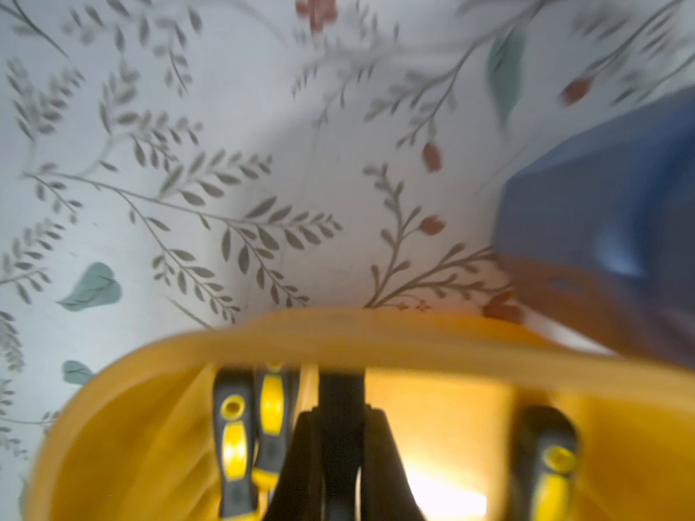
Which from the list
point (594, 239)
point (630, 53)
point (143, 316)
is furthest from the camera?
point (143, 316)

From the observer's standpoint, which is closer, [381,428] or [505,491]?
[381,428]

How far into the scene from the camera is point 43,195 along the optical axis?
122mm

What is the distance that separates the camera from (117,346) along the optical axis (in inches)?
4.99

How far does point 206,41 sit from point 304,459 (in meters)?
0.14

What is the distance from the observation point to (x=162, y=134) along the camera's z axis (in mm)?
115

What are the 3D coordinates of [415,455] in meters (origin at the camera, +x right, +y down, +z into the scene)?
(0.027, 0.072, 0.117)

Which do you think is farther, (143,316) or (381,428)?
(143,316)

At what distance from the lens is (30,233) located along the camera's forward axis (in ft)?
0.41

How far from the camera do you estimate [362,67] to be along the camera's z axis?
10.7 centimetres

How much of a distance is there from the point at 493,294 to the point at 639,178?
62 mm

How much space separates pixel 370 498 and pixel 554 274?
2.61 inches

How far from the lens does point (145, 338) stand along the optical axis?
12.5cm

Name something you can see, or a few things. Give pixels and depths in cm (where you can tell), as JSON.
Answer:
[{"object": "storage box", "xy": [326, 334]}, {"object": "boxed files", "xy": [234, 442], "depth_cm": 10.3}]

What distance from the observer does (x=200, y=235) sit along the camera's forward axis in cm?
11.8

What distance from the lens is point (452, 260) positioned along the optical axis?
0.368 ft

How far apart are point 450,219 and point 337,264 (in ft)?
0.15

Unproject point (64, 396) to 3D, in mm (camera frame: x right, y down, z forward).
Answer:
(-133, 59, 132)
